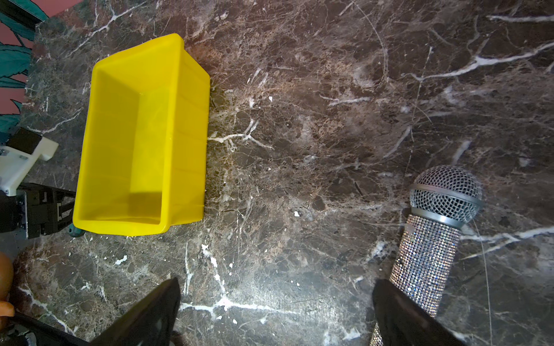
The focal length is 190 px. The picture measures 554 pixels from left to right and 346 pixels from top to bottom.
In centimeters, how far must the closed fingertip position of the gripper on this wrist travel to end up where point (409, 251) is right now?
14.5

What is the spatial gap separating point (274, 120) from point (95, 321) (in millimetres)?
457

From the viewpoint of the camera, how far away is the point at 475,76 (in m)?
0.197

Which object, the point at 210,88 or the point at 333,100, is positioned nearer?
the point at 333,100

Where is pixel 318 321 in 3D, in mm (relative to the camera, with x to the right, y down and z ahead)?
(50, 154, 222)

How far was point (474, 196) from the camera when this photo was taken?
15.2 cm

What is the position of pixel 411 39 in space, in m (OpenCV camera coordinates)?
(0.156, -0.147, 0.222)

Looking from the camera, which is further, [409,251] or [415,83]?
[415,83]

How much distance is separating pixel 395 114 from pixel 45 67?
0.804 meters

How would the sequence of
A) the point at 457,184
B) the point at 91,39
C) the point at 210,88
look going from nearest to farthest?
1. the point at 457,184
2. the point at 210,88
3. the point at 91,39

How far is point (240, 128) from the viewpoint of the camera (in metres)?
0.287

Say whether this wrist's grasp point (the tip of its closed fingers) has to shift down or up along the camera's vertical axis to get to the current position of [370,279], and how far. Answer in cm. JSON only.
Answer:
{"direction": "down", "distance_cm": 5.3}

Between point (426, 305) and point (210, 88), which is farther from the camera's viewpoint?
point (210, 88)

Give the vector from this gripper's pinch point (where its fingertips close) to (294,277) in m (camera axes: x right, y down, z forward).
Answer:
(0.025, 0.064, 0.142)

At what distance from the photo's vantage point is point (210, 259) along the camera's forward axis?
0.279 metres

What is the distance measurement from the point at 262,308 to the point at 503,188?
27.8cm

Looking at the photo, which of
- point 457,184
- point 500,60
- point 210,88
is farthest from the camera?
point 210,88

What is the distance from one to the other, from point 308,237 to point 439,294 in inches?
4.89

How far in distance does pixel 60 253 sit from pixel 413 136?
0.659 m

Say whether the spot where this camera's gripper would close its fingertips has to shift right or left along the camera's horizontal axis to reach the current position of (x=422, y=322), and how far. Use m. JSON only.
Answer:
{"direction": "right", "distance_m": 0.048}

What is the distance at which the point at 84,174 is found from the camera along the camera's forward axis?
27.4 centimetres

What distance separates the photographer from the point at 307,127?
0.830 feet

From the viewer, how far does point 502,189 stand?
0.181 m

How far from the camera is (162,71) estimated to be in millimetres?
294

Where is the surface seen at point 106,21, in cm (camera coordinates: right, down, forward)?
(-37.7, -32.6, 43.4)

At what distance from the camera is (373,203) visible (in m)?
0.216

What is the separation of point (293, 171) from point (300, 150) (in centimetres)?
2.7
